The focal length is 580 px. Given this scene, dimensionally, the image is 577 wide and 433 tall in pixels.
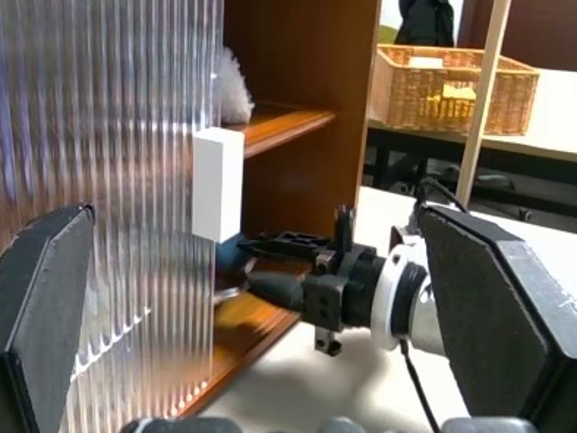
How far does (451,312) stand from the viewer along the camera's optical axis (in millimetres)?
103

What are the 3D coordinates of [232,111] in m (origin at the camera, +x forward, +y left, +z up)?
(0.375, 0.037, 0.069)

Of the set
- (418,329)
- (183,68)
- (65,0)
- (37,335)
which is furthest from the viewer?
(418,329)

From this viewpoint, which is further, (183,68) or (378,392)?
(378,392)

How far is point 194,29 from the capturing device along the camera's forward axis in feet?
0.893

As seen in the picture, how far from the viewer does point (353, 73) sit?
458 mm

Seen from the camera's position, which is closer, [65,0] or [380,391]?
[65,0]

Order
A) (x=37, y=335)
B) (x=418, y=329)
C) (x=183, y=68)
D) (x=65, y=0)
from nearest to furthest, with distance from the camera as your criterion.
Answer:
1. (x=37, y=335)
2. (x=65, y=0)
3. (x=183, y=68)
4. (x=418, y=329)

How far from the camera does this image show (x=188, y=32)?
26.9 cm

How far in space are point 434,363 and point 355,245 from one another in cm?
10.3

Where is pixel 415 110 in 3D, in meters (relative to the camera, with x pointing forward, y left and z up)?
(1.106, -0.234, 0.200)

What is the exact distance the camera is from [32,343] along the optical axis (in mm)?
71

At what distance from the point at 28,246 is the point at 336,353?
1.218 feet

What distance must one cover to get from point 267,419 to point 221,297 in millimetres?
106

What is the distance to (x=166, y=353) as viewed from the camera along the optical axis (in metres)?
0.322

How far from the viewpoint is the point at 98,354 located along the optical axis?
26.7 centimetres

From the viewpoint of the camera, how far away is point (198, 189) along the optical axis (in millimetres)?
301

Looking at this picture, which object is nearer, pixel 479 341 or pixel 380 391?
pixel 479 341

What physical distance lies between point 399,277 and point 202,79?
0.584 feet

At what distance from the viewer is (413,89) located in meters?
1.090

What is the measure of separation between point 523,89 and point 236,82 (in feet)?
2.470

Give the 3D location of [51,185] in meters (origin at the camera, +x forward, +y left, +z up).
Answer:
(0.216, 0.092, 0.012)
